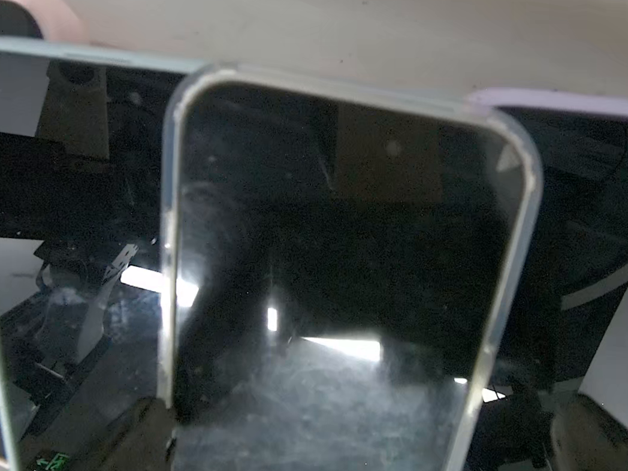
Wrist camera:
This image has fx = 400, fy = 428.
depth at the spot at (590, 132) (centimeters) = 8
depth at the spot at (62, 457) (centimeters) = 14
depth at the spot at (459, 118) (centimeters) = 7
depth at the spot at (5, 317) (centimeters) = 12
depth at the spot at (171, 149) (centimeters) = 9
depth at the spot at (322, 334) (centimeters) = 10
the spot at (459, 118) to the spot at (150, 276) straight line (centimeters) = 8
